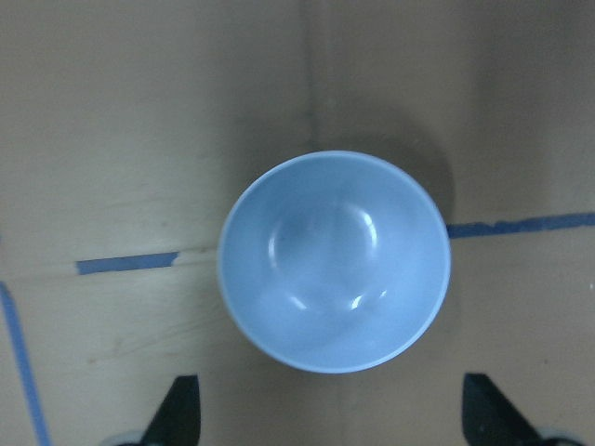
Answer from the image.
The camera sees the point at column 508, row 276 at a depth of 30.9 cm.
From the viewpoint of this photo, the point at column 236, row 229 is 25.3 cm away.
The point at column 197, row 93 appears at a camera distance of 28.3 cm.
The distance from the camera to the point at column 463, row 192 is 29.7 cm.
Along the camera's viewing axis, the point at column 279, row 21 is 27.5 cm out.
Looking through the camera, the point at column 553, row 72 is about 28.2 cm away.
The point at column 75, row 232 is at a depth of 30.1 cm.
